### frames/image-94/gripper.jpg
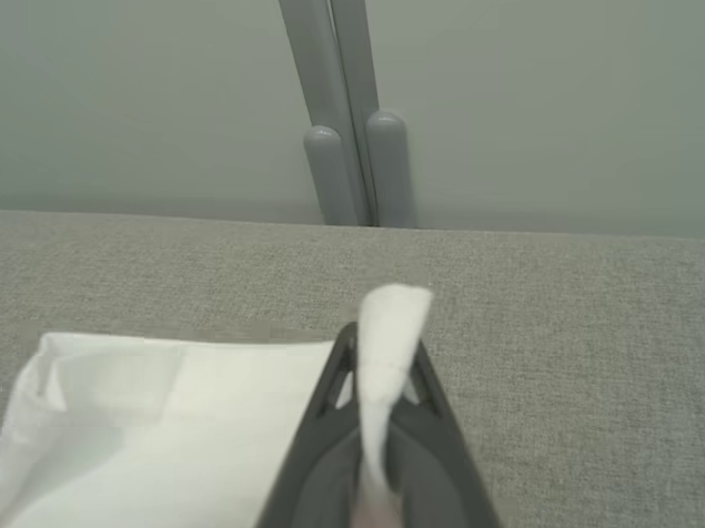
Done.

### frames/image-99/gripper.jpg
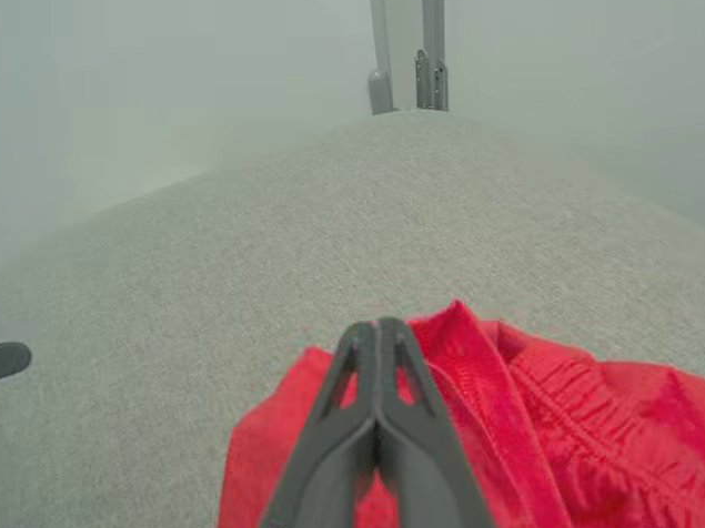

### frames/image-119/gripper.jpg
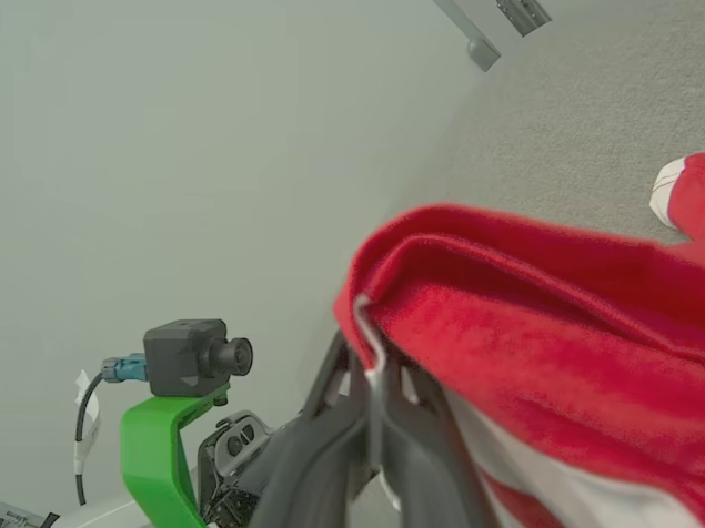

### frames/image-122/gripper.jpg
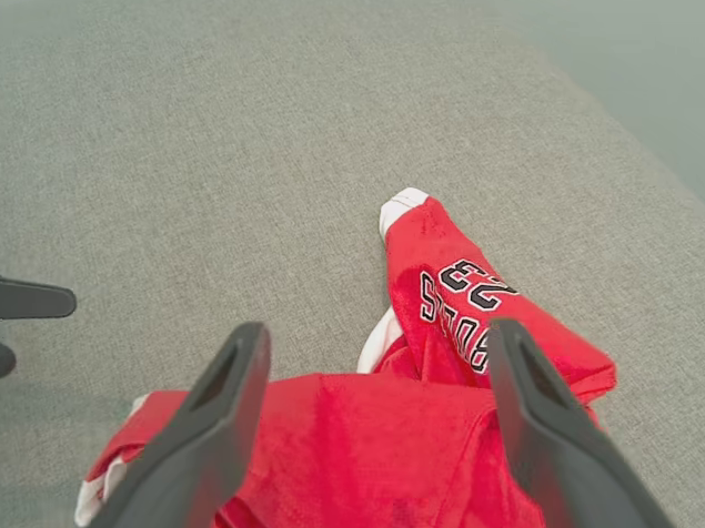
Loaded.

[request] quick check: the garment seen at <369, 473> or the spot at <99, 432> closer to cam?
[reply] The garment seen at <369, 473>.
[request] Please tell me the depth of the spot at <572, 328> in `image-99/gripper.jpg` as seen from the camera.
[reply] ~29.0 centimeters.
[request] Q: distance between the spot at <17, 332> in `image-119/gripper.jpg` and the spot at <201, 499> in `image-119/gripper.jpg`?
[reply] ~77.4 centimeters.
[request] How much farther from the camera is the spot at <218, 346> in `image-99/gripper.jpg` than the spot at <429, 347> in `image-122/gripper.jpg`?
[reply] 5.5 centimeters.
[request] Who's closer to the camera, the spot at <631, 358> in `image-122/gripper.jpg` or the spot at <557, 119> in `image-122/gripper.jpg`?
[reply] The spot at <631, 358> in `image-122/gripper.jpg`.
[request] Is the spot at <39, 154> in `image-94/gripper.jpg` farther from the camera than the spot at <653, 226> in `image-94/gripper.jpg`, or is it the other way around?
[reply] The spot at <39, 154> in `image-94/gripper.jpg`.
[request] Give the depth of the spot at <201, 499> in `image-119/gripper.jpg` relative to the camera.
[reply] ~21.0 centimeters.
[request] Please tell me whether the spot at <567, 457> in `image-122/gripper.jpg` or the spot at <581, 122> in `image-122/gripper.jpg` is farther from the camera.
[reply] The spot at <581, 122> in `image-122/gripper.jpg`.
